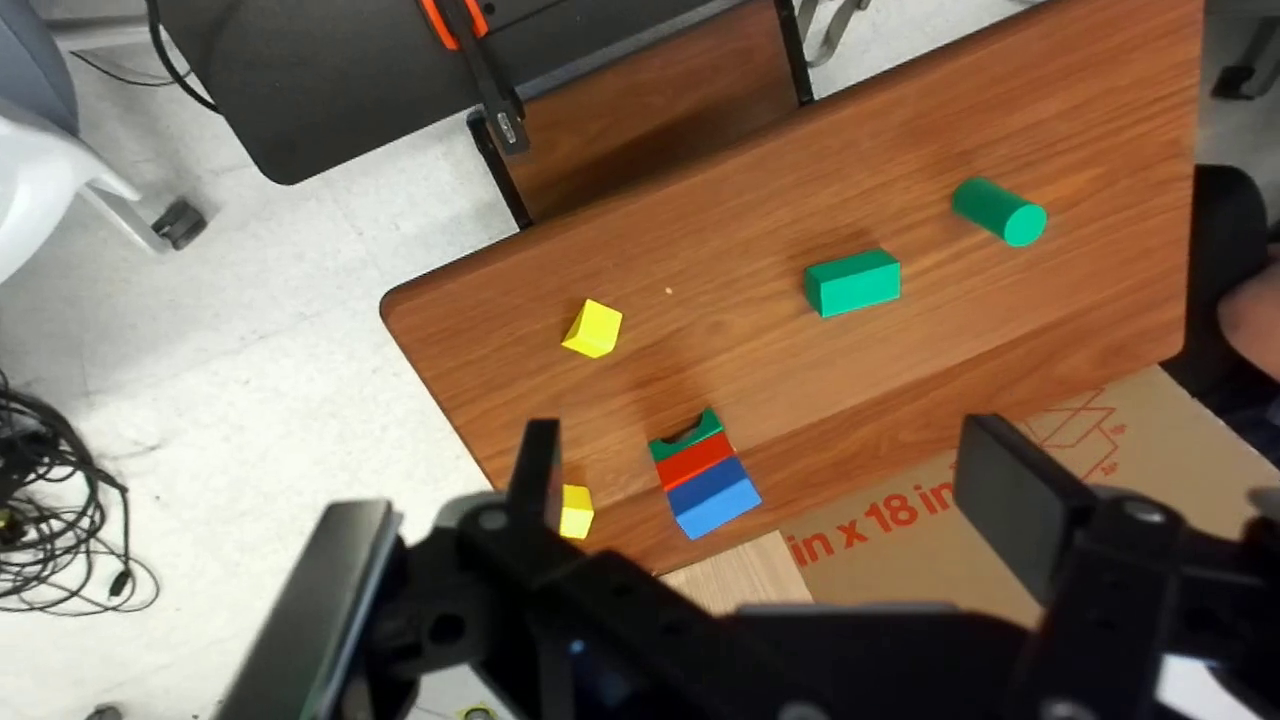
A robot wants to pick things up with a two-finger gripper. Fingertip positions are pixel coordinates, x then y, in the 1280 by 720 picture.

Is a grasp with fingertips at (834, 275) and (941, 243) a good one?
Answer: No

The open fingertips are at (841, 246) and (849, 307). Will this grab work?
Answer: Yes

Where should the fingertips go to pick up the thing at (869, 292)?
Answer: [[798, 310], [894, 236]]

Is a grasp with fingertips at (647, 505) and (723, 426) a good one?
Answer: No

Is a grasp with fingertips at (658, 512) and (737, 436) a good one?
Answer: Yes

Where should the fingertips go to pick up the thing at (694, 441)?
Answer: [[660, 509], [758, 461]]

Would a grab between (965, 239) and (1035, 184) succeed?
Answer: Yes

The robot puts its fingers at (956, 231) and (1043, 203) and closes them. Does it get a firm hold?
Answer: Yes

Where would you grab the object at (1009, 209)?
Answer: [[976, 242], [1022, 179]]

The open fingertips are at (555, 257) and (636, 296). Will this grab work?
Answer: No

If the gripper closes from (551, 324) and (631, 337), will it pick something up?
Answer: Yes

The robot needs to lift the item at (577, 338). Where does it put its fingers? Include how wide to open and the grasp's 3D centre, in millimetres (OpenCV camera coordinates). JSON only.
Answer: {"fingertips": [[561, 316], [623, 342]], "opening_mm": 52, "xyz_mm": [-35, -24, 539]}

